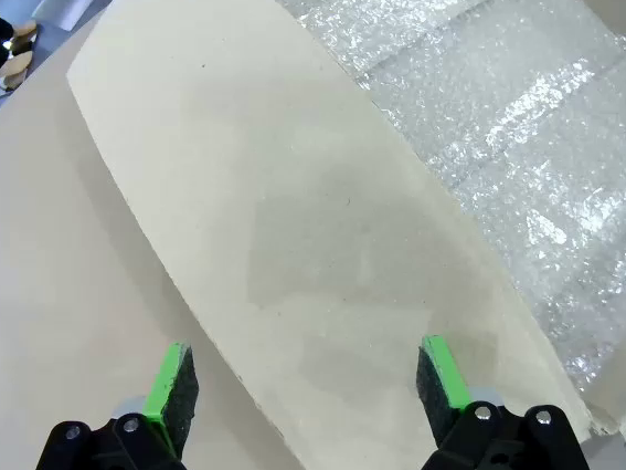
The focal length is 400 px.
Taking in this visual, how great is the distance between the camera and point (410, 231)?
14.4cm

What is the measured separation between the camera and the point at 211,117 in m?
0.171

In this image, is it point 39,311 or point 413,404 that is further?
point 39,311

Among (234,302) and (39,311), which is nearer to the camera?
(234,302)

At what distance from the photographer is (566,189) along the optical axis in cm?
22.1

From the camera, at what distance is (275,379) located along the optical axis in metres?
0.172

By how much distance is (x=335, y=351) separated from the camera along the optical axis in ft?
0.525

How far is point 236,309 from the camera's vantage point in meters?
0.176

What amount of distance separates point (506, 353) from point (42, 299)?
29.9cm

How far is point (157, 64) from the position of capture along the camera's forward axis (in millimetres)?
182

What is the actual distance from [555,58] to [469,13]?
71 mm

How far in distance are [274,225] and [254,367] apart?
0.067 m

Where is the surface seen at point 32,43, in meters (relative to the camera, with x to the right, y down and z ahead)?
(-1.140, -0.789, 1.215)

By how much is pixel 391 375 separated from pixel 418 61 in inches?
7.65

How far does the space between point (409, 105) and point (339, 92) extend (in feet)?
0.345

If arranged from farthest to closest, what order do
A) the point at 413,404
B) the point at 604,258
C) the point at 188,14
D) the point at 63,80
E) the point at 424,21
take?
the point at 63,80 → the point at 424,21 → the point at 604,258 → the point at 188,14 → the point at 413,404

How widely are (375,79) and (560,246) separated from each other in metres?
0.157

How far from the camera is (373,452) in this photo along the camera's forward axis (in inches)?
6.24

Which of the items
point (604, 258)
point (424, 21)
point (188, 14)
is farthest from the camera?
point (424, 21)

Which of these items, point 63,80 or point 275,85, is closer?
point 275,85

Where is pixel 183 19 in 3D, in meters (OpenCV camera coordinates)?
(-0.064, -0.108, 0.173)

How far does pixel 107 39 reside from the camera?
0.644 ft

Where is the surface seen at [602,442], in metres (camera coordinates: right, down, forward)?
(0.209, 0.147, 0.204)
